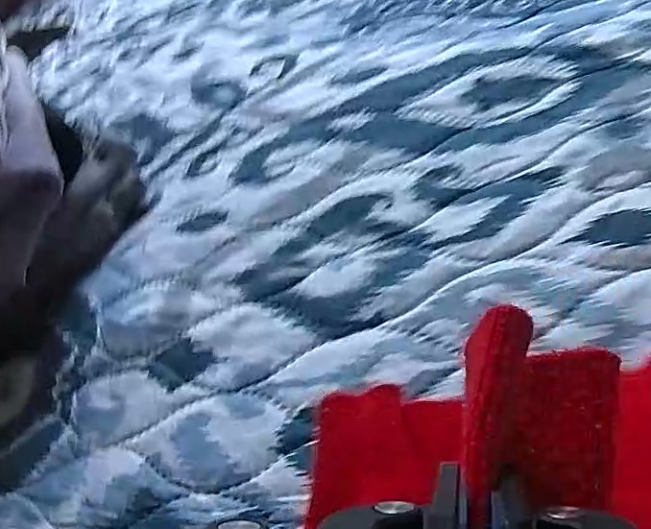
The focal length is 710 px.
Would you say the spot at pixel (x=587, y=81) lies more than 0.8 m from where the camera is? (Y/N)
N
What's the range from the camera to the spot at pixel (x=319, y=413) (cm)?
around 25.0 cm
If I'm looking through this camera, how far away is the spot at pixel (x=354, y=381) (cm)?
around 27.5 cm
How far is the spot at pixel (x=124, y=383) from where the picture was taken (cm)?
around 32.4 cm
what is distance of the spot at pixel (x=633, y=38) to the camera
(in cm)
around 36.1 cm
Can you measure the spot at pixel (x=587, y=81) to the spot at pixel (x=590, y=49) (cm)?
around 3.2 cm
